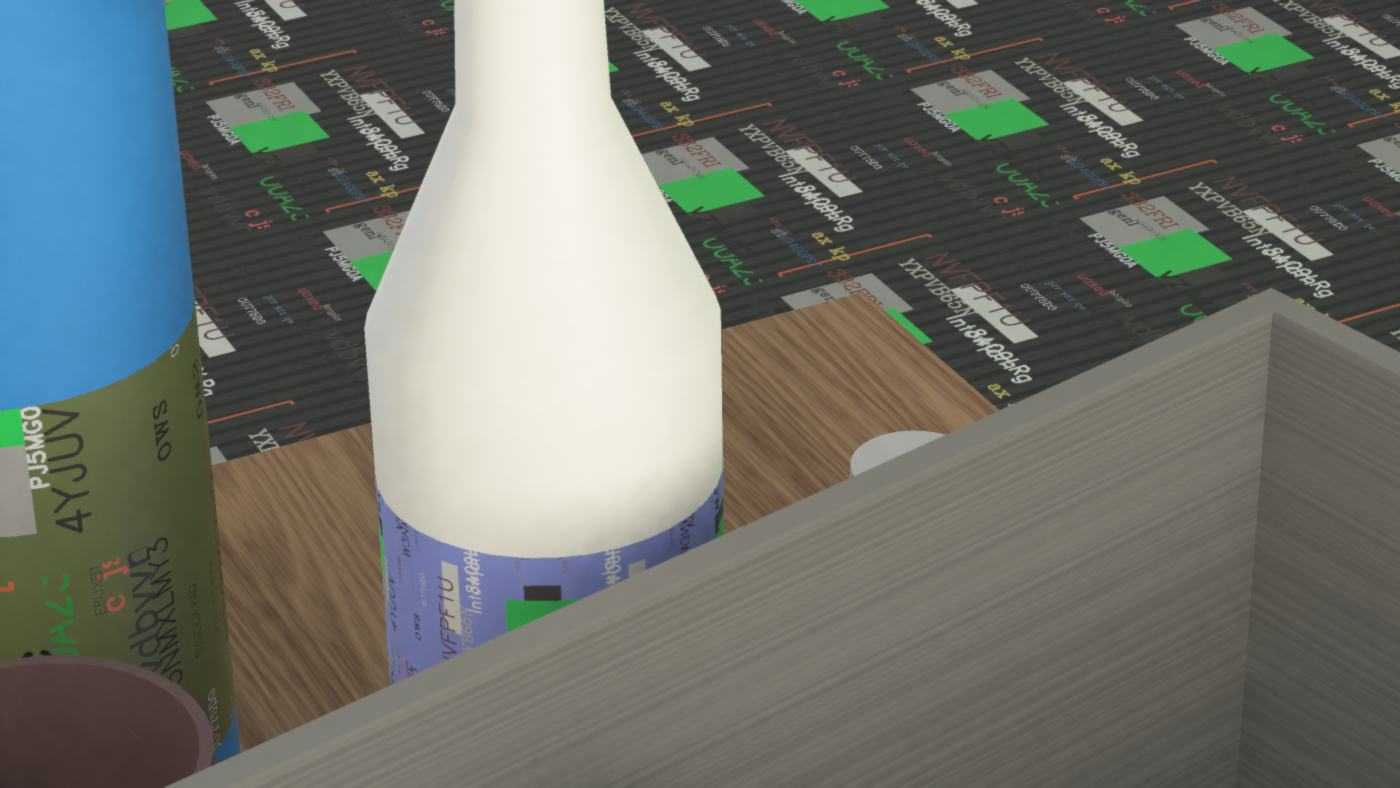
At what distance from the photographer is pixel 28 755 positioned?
794 mm

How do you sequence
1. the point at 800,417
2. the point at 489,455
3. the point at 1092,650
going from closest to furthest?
the point at 489,455 < the point at 1092,650 < the point at 800,417

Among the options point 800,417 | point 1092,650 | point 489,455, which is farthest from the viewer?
point 800,417

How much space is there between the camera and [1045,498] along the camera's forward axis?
0.760m

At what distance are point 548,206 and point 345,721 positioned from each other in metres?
0.121

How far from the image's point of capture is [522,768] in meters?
0.689

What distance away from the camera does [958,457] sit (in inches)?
28.98

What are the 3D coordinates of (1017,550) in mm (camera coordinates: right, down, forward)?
(68, 34, 761)

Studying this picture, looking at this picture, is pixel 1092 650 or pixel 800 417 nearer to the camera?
pixel 1092 650

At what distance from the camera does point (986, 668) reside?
2.529ft

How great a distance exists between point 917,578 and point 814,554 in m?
0.034

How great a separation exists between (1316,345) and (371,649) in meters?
0.311

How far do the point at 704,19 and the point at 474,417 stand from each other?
6.964 feet

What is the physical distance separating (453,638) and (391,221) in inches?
70.68

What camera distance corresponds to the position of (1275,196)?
2.548 metres

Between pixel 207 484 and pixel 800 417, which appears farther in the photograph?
pixel 800 417

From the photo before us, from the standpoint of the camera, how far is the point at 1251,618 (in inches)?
32.56

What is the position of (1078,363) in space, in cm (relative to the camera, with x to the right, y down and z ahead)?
(25.1, -2.0, 234.7)

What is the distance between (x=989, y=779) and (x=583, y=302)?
0.152 meters

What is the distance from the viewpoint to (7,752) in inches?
31.17

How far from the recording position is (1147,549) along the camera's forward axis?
2.596ft

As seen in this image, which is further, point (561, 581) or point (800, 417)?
point (800, 417)

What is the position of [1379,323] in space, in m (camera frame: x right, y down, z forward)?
(0.458, -0.048, 2.387)
